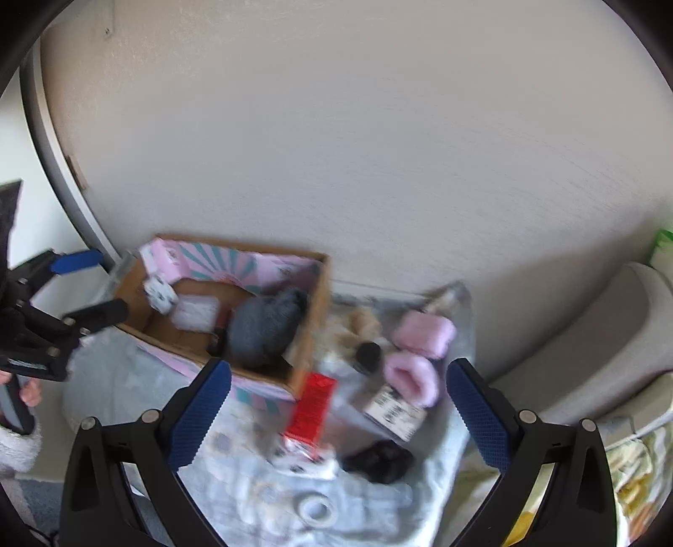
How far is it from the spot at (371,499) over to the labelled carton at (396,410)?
11.5 centimetres
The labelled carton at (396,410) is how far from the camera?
26.4 centimetres
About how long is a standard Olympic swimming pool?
50 metres
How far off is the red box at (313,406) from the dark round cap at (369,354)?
9.6 centimetres
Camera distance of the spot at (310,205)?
26.9 centimetres
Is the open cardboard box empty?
No, it has items in it.
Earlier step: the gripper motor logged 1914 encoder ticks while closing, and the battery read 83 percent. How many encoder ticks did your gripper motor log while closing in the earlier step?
1914 encoder ticks
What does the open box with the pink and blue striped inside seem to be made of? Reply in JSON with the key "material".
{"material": "cardboard"}
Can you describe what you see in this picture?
An open box holding a dark grey fuzzy item and other small things sits on a pale patterned cloth against a plain wall, with a red package, pink fluffy items and other small objects scattered beside it.
